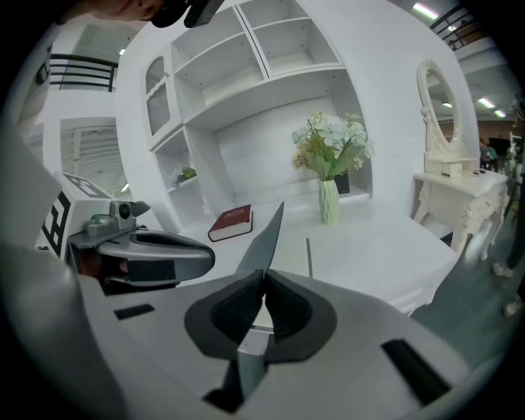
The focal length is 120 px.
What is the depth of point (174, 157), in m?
0.646
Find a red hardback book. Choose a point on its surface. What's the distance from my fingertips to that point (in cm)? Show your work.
Where the fingertips would meet: at (257, 269), depth ≈ 10.7 cm
Red hardback book: at (235, 222), depth ≈ 42.6 cm
Ahead = object depth - fingertip depth = 42.6 - 10.7 = 31.9 cm
Right of the fingertips ≈ -9.4 cm
Down from the fingertips ≈ -1.2 cm
Distance = sqrt(ahead^2 + right^2 + down^2) = sqrt(31.9^2 + (-9.4)^2 + (-1.2)^2) = 33.3 cm
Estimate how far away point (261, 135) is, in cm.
62.1
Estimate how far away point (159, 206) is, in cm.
102.6
